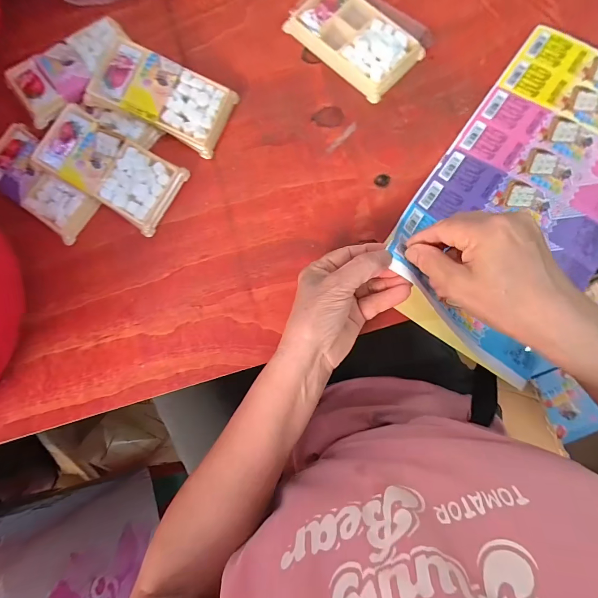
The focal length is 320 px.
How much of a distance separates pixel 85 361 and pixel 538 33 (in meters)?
0.572

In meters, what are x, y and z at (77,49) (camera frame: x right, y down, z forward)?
(-0.233, -0.262, 0.339)

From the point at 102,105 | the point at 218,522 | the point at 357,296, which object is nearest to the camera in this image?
the point at 218,522

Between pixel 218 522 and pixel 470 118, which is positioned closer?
pixel 218 522

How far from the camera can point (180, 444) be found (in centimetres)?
38.2

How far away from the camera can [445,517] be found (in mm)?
187

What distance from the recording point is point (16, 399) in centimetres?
32.2

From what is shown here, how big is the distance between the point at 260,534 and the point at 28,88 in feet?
1.516

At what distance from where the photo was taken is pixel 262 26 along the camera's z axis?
36.2 centimetres

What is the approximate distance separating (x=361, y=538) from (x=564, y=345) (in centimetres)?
16.6

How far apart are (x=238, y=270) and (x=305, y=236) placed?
7.6 cm

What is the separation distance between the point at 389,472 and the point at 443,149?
0.306 m

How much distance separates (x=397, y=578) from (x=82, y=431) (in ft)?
2.774

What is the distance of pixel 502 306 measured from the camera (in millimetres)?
208

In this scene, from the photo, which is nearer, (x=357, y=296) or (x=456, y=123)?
(x=357, y=296)

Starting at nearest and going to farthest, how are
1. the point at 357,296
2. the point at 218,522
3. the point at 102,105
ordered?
the point at 218,522 < the point at 357,296 < the point at 102,105

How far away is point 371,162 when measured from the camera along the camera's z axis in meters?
0.337

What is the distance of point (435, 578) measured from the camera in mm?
148

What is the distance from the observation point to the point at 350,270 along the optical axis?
0.253 m

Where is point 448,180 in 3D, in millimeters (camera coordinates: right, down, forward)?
(150, -119, 324)

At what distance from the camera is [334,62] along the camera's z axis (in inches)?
13.55

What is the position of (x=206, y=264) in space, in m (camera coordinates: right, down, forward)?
(-0.096, -0.036, 0.336)
